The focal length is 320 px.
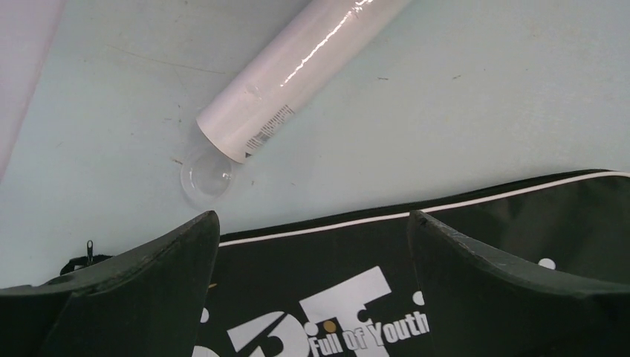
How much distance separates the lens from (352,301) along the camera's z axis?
289 millimetres

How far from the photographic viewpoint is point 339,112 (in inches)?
13.08

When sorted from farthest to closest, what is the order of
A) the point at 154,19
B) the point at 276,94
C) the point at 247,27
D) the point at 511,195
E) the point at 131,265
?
the point at 154,19 > the point at 247,27 > the point at 276,94 > the point at 511,195 > the point at 131,265

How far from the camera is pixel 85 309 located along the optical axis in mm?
63

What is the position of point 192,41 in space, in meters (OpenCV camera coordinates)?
(-0.152, -0.169, 0.388)

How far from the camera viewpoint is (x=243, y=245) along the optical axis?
1.035 feet

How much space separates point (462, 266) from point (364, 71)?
27.4 cm

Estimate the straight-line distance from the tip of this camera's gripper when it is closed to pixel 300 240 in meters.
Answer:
0.16

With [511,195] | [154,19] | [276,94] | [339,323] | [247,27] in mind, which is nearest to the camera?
[511,195]

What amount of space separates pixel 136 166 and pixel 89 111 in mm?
111

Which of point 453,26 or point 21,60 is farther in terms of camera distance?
point 21,60

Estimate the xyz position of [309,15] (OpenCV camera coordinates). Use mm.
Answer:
(-7, -148, 286)

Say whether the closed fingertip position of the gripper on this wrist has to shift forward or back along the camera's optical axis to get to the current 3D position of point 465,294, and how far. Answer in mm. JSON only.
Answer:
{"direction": "back", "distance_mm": 57}

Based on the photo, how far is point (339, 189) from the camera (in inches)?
12.79

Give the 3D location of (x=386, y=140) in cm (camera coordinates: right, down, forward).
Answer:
(7.0, -3.8, 31.7)

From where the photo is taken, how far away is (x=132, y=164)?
0.39 metres

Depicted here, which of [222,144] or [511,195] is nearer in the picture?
[511,195]

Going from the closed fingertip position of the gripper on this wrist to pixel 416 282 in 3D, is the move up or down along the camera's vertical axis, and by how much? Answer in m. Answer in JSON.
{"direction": "down", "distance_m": 0.072}

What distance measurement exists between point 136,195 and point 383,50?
1.089ft

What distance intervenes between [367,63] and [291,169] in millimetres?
136

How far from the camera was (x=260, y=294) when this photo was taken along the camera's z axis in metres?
0.31

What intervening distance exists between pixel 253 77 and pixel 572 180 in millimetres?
283

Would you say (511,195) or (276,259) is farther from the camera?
(276,259)

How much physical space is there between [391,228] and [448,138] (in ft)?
0.34

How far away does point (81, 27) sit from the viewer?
435mm

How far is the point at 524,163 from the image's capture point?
0.28 m

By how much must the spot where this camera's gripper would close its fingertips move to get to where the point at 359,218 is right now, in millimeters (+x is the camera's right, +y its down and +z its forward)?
(41, 17, 141)
